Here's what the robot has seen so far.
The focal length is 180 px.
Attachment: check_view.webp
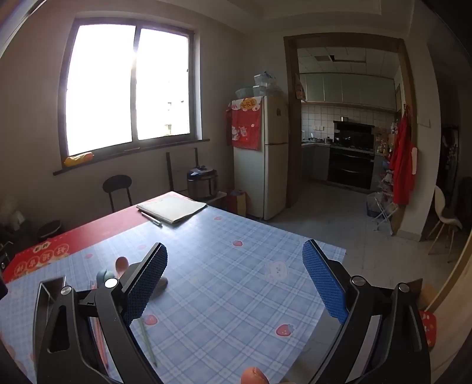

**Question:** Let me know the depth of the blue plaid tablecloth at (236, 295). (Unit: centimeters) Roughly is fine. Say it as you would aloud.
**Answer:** thirty-one centimetres

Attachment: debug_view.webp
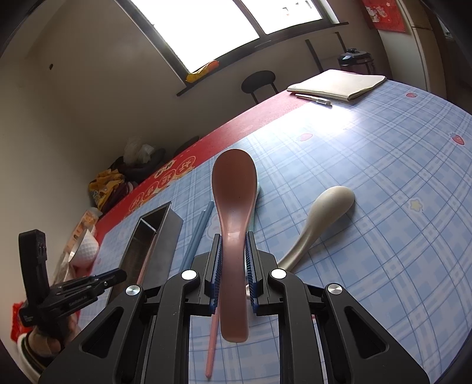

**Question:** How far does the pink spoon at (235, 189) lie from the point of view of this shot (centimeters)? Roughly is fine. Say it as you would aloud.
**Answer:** fourteen centimetres

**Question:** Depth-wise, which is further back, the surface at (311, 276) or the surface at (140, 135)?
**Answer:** the surface at (140, 135)

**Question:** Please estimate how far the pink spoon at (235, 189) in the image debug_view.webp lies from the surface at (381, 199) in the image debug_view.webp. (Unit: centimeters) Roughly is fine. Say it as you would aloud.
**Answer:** fourteen centimetres

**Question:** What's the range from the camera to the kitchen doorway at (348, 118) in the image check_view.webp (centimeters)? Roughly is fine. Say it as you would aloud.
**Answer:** two hundred ninety-three centimetres

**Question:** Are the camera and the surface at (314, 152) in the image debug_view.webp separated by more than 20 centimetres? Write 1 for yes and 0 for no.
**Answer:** 1

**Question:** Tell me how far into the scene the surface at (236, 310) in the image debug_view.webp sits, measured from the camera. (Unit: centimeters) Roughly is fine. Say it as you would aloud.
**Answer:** nine centimetres

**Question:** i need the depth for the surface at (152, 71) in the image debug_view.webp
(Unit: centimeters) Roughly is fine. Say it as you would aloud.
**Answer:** ninety-five centimetres

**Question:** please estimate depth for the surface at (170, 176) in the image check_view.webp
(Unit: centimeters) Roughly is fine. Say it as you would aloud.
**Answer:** one hundred sixty-five centimetres

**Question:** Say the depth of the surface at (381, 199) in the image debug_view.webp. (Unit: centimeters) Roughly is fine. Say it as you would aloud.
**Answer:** fourteen centimetres

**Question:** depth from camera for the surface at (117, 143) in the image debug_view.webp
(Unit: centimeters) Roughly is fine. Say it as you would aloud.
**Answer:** one hundred eighteen centimetres

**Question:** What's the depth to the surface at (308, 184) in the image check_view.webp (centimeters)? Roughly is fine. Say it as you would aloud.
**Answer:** three hundred thirty-two centimetres

